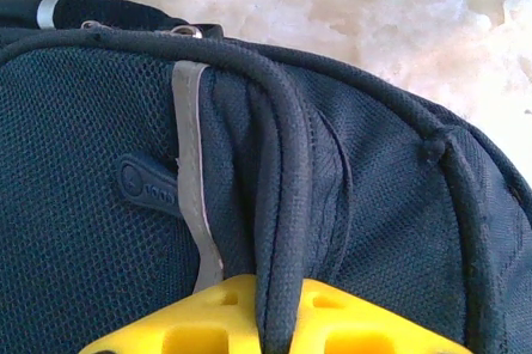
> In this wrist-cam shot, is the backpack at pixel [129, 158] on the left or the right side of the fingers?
left
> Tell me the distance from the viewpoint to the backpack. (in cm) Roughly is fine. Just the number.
12
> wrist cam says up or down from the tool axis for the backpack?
up
